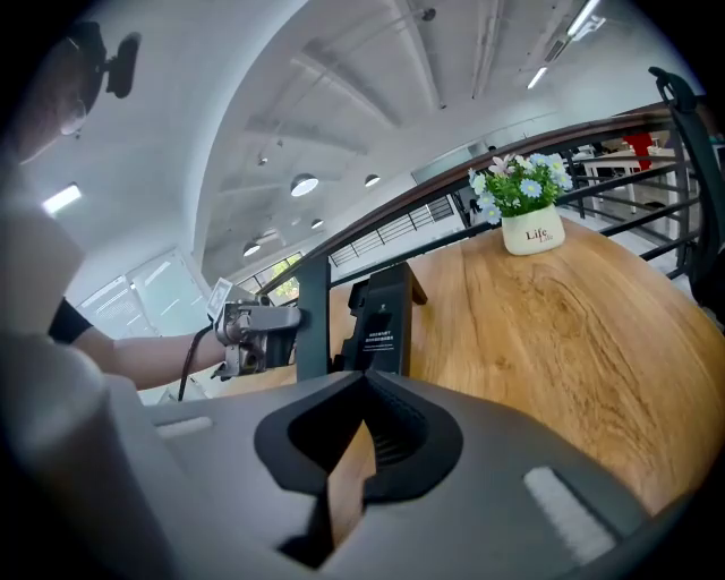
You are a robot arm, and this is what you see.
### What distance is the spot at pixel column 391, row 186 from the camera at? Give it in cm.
approximately 497.2 centimetres

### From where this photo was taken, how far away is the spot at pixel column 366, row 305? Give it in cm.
approximately 26.2 centimetres

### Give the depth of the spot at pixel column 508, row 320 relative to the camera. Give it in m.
approximately 0.181 metres

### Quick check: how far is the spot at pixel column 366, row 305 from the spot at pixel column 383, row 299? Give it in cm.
approximately 3.0 centimetres

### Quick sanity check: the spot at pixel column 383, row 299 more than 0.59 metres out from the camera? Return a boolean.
false

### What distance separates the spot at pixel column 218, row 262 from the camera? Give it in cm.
approximately 371.5 centimetres

